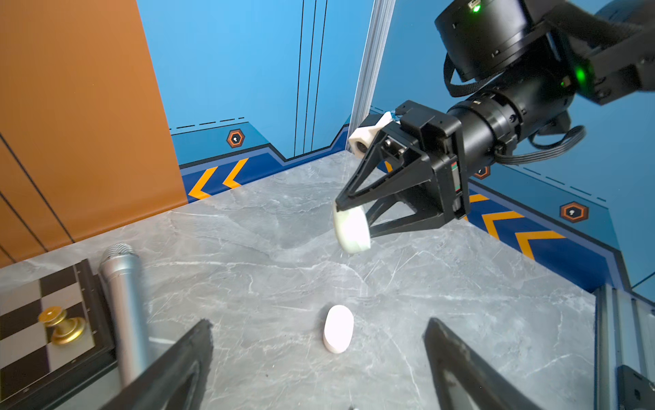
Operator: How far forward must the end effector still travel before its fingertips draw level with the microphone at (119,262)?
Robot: 0.210 meters more.
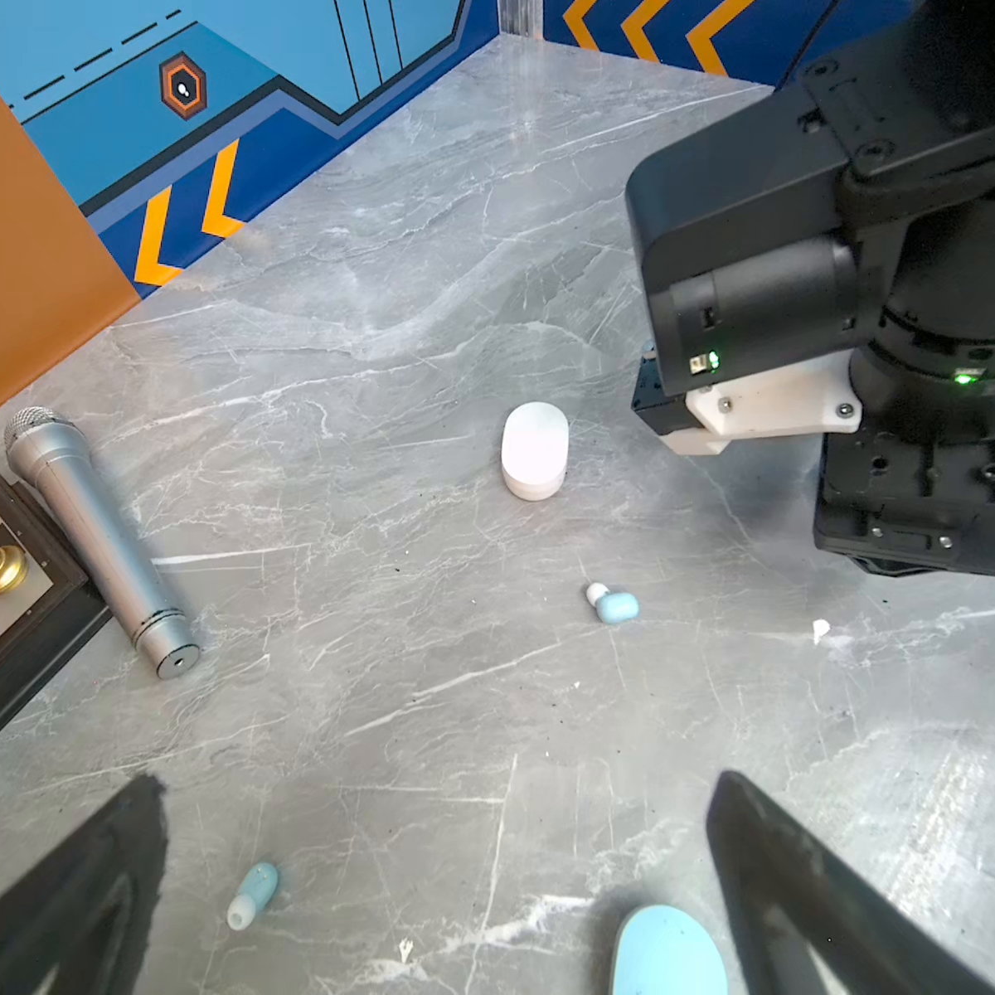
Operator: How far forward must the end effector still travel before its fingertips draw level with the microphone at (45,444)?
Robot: 0.300 meters more.
